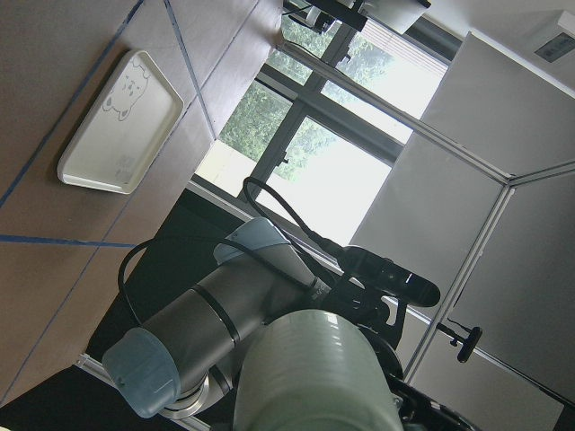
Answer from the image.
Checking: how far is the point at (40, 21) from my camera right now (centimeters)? 40.7 centimeters, roughly.
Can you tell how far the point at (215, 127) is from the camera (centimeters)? Looks like 126.4 centimeters.
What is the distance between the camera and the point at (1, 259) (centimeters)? That's 57.0 centimeters.
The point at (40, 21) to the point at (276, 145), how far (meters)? Roughly 2.503 meters.
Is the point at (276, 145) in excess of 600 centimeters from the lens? no
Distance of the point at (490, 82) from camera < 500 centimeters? yes
